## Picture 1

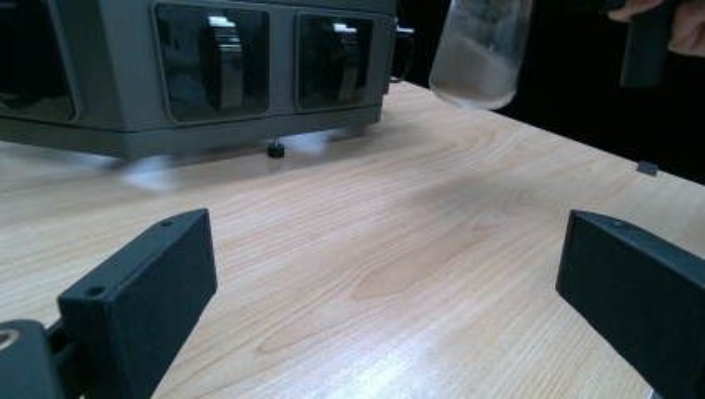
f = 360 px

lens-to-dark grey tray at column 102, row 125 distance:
0.26 meters
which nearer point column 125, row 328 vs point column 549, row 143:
Point column 125, row 328
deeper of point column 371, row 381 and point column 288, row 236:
Point column 288, row 236
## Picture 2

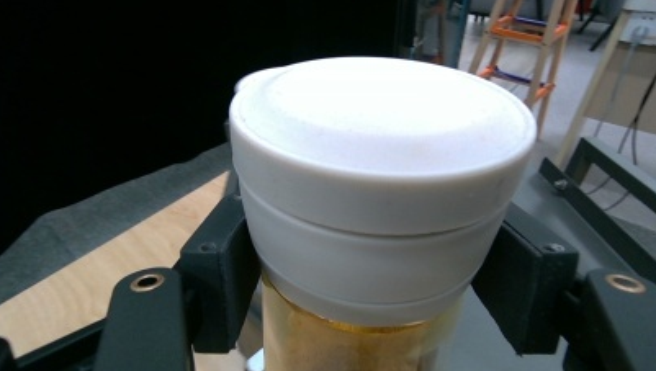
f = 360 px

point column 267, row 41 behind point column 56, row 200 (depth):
0.19 meters
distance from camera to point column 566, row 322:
0.07 meters
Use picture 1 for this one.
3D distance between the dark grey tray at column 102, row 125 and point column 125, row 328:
0.26 meters
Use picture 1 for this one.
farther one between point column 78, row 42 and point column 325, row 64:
Point column 325, row 64
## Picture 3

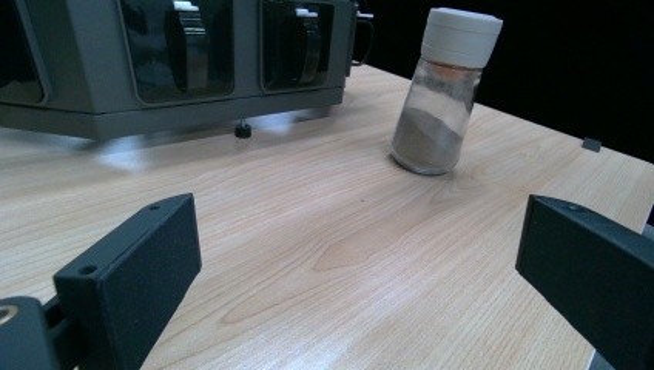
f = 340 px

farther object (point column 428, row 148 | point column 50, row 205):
Point column 428, row 148
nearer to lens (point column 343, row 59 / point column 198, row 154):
Point column 198, row 154
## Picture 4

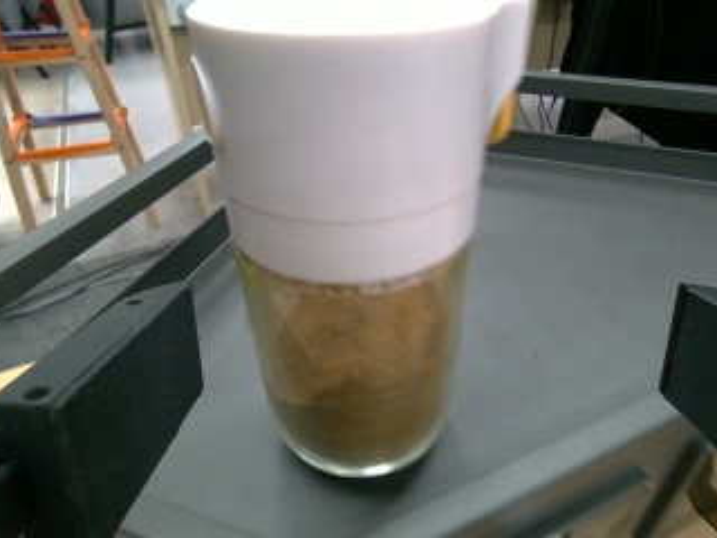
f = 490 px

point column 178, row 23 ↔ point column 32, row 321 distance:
0.92 meters
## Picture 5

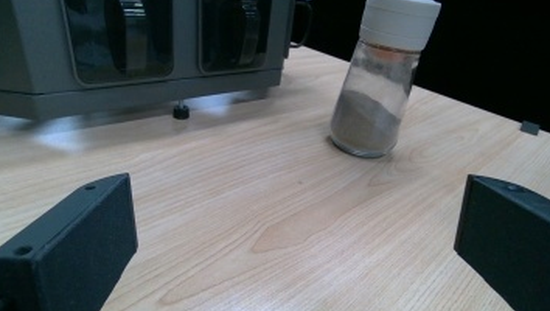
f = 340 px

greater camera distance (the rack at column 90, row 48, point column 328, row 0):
Point column 328, row 0
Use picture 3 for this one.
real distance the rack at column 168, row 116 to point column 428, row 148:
0.23 meters
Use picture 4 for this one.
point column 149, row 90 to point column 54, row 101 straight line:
0.51 meters
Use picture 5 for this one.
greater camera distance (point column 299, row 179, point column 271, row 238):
Point column 299, row 179
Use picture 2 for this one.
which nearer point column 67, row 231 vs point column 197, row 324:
Point column 197, row 324
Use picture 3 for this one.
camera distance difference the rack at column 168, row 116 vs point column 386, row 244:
0.06 meters
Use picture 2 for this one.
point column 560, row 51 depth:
1.66 meters
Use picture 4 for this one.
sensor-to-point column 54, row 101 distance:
2.30 meters
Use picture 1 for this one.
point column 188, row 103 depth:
0.28 meters
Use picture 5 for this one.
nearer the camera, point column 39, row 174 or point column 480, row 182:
Point column 480, row 182
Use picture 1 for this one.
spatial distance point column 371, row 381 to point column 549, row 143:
0.47 meters
